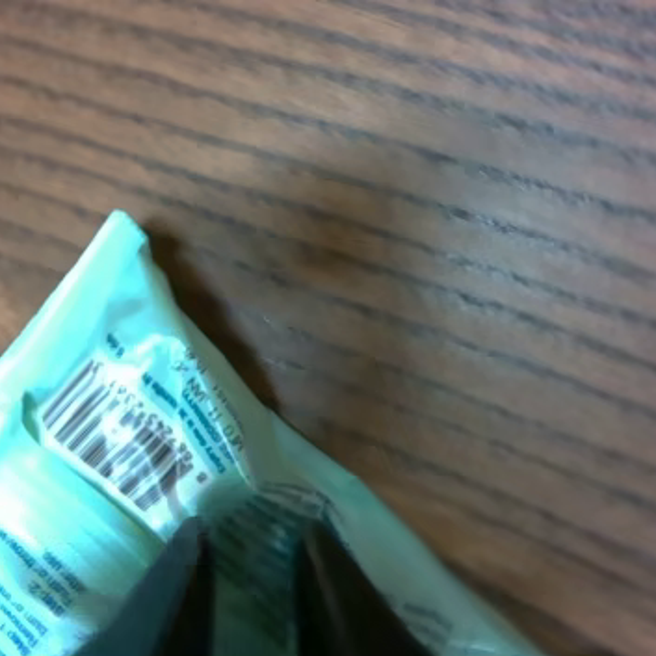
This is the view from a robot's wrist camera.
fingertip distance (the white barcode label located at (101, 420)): 3.1 cm
